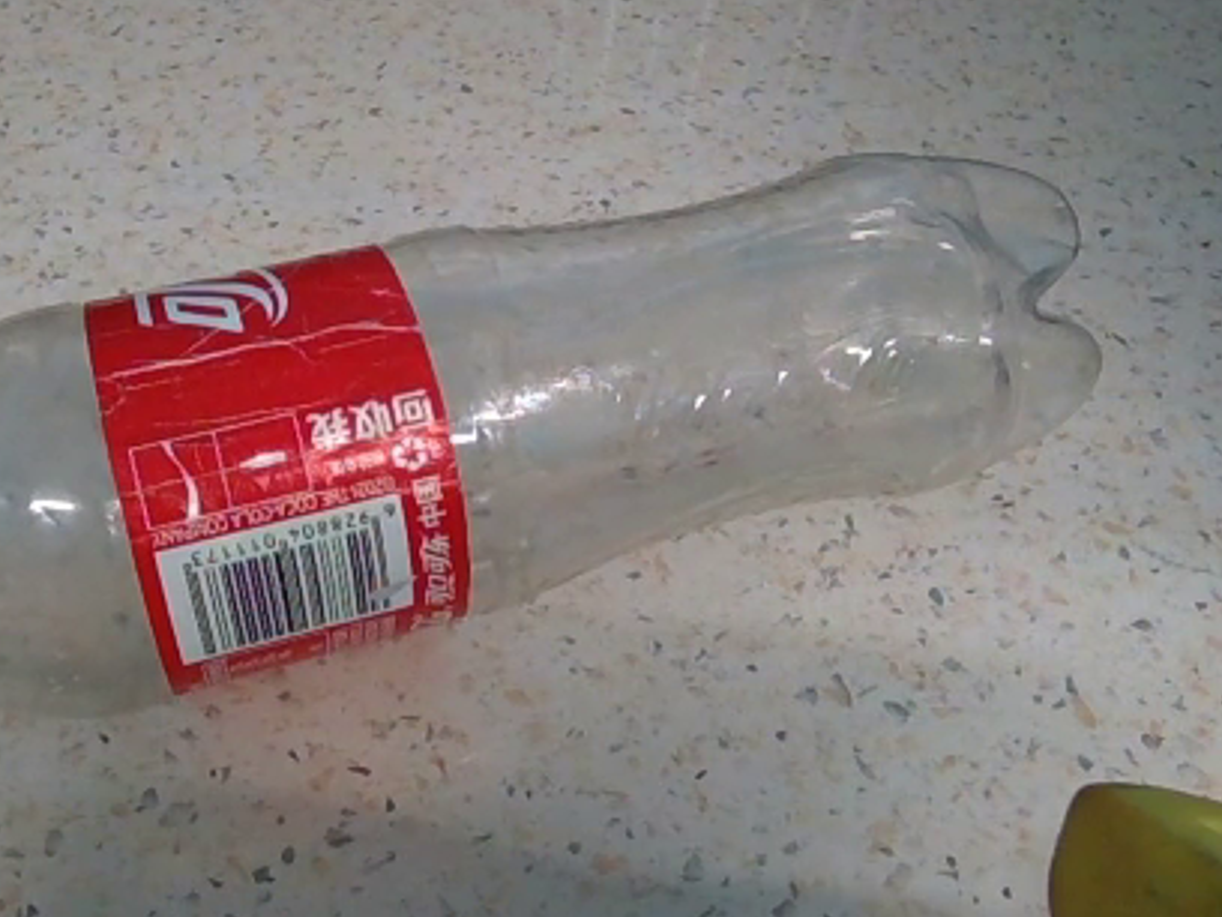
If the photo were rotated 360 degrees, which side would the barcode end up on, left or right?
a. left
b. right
a.
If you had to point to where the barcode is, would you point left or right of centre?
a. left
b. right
a.
